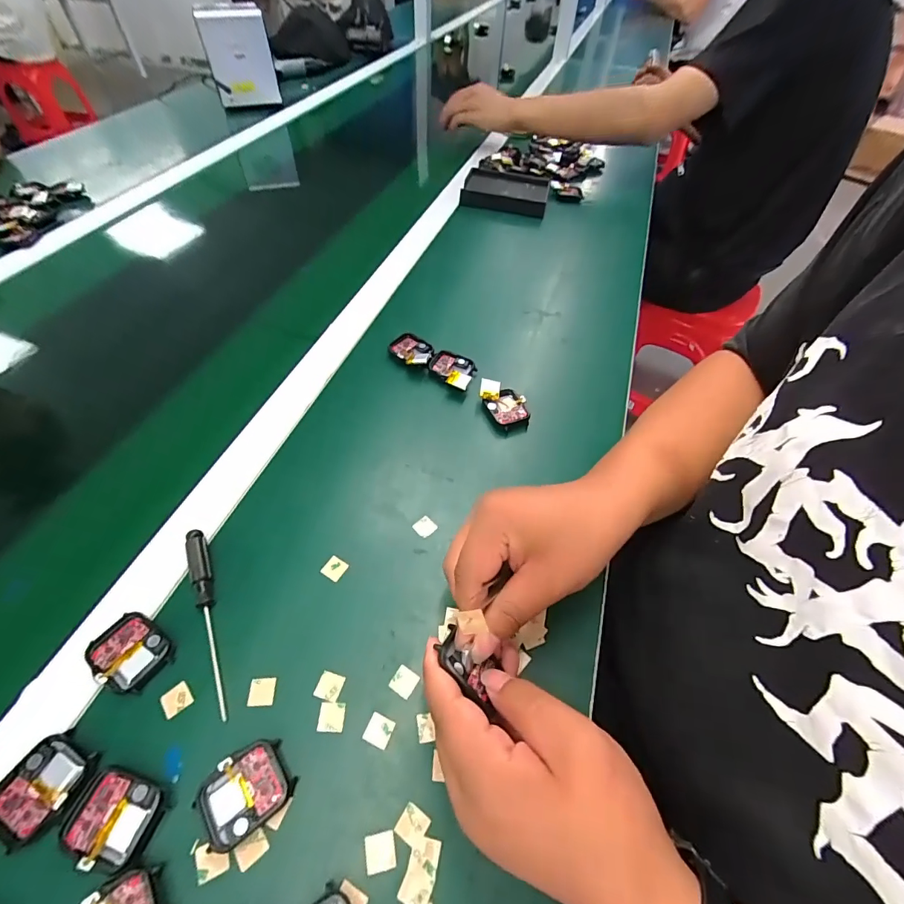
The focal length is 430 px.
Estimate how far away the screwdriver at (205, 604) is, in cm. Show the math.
Edge pixels: (192, 529), (225, 722)
Real size across the line of sight ≈ 13.3 cm
Apparent size = sqrt((225 - 192)^2 + (722 - 529)^2) = 196 px
Distance from the camera = focal length * real size / apparent size = 430 * 13.3 / 196 = 29.2 cm
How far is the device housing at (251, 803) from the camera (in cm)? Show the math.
Edge pixels: (278, 741), (213, 850)
Real size across the line of sight ≈ 7.1 cm
Apparent size = sqrt((278 - 213)^2 + (850 - 741)^2) = 127 px
Distance from the camera = focal length * real size / apparent size = 430 * 7.1 / 127 = 24.0 cm
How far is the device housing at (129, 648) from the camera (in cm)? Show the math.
Edge pixels: (98, 681), (159, 627)
Real size across the line of sight ≈ 5.3 cm
Apparent size = sqrt((159 - 98)^2 + (681 - 627)^2) = 81 px
Distance from the camera = focal length * real size / apparent size = 430 * 5.3 / 81 = 28.1 cm
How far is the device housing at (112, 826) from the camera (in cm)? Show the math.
Edge pixels: (138, 774), (83, 872)
Real size across the line of sight ≈ 5.9 cm
Apparent size = sqrt((138 - 83)^2 + (872 - 774)^2) = 112 px
Distance from the camera = focal length * real size / apparent size = 430 * 5.9 / 112 = 22.7 cm
